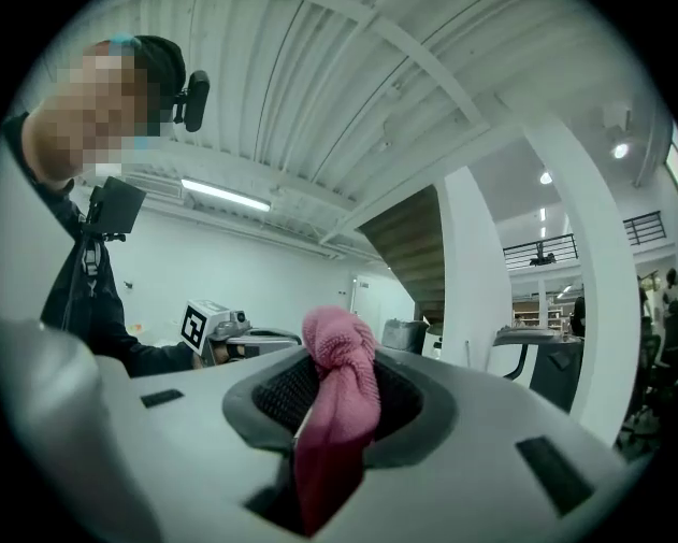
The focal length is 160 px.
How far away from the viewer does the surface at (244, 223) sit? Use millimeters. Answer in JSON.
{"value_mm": 2767}
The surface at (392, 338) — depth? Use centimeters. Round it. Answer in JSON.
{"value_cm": 228}
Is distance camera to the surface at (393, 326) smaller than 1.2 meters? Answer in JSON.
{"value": false}
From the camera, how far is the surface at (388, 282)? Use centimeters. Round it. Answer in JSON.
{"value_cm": 455}
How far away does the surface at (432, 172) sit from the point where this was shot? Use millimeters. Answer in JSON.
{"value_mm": 1203}
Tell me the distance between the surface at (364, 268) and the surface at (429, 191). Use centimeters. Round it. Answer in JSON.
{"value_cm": 281}
